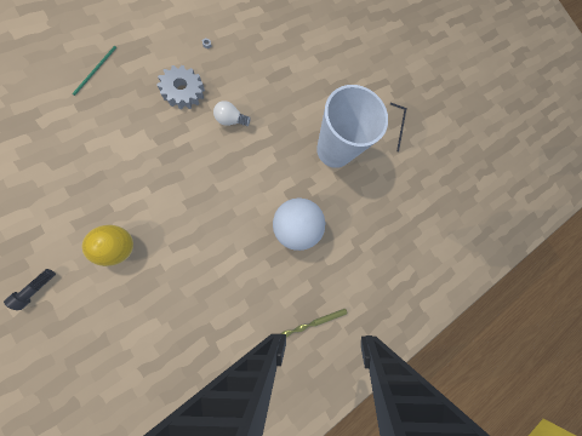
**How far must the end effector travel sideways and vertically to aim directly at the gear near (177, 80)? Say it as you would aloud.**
Seventeen centimetres left, seventeen centimetres up.

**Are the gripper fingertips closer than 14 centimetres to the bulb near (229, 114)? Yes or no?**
No.

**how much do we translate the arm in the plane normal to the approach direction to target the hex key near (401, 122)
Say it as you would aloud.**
Ten centimetres right, thirteen centimetres up.

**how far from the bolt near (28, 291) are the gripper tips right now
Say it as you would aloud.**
Thirty centimetres.

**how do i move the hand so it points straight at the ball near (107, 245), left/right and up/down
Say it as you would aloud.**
Twenty centimetres left, zero centimetres up.

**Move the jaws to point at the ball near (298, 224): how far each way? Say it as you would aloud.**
Three centimetres left, two centimetres up.

